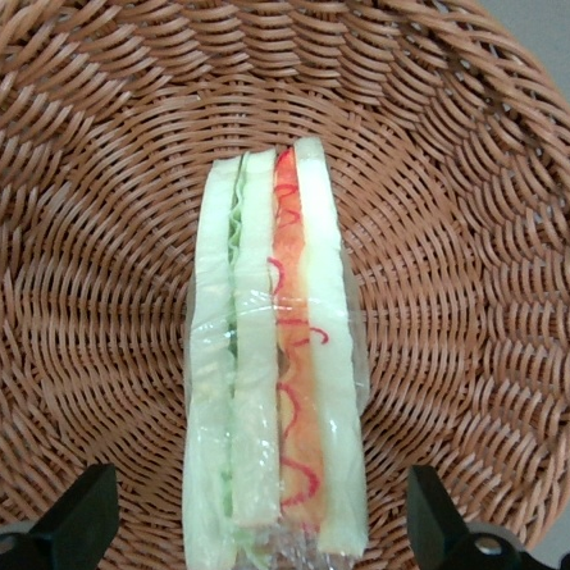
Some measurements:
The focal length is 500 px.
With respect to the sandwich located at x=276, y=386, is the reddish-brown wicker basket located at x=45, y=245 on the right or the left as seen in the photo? Left
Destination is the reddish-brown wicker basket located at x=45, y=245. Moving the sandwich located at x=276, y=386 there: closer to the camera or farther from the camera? Farther
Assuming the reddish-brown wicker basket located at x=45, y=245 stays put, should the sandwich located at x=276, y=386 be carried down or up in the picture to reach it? Up
